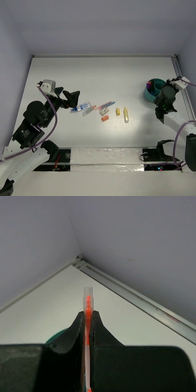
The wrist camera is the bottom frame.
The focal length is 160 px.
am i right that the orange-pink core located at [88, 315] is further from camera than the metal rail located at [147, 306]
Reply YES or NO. NO.
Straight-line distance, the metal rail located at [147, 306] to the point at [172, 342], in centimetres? 11.6 cm.
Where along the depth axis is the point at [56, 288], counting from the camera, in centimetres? 51.9 cm.
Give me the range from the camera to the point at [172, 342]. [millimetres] 328 mm.
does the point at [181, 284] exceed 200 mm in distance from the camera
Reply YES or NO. YES.
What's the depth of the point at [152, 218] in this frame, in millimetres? 302 mm.
